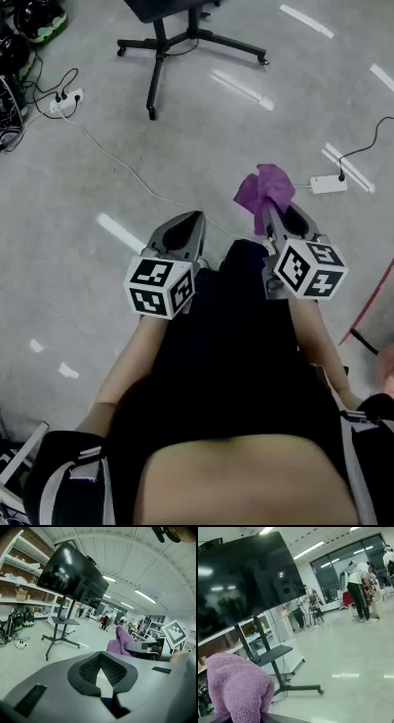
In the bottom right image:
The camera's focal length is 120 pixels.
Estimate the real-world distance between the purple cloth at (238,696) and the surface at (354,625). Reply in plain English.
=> About 355.0 centimetres apart.
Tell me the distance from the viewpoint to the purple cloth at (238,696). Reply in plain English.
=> 7.5 centimetres from the camera.
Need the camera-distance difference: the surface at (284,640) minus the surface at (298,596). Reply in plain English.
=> The surface at (284,640) is 252.9 centimetres farther back.
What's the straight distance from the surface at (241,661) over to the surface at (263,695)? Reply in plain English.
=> Close to 4.3 centimetres.
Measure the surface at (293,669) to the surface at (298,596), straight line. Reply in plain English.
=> About 108.1 centimetres.
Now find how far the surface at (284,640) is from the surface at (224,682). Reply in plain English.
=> approx 377.8 centimetres
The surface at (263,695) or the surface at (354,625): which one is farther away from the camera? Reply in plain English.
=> It would be the surface at (354,625).
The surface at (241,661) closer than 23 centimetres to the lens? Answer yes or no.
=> Yes.
